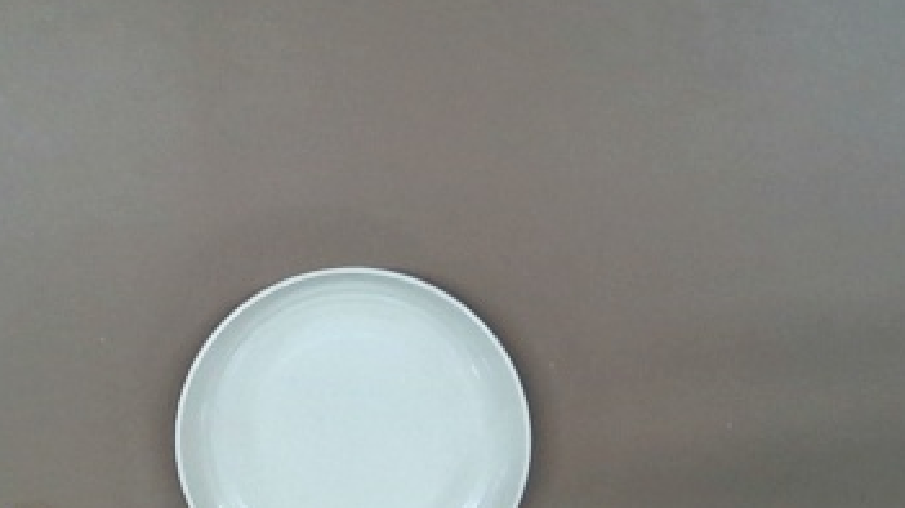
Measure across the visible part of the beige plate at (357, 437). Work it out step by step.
Actual span ≈ 20.1 cm
Edges: (174, 442), (532, 442)
Apparent span = 532 − 174 = 358 px
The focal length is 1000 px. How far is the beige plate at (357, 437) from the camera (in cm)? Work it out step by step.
Distance from the camera = focal length × actual span ÷ apparent span = 1000 × 20.1 ÷ 358 = 56.1 cm
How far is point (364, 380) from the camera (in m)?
0.572
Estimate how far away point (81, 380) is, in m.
0.579
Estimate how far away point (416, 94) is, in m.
0.554
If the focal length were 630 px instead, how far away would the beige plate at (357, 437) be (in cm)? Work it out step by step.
Distance from the camera = focal length × actual span ÷ apparent span = 630 × 20.1 ÷ 358 = 35.4 cm
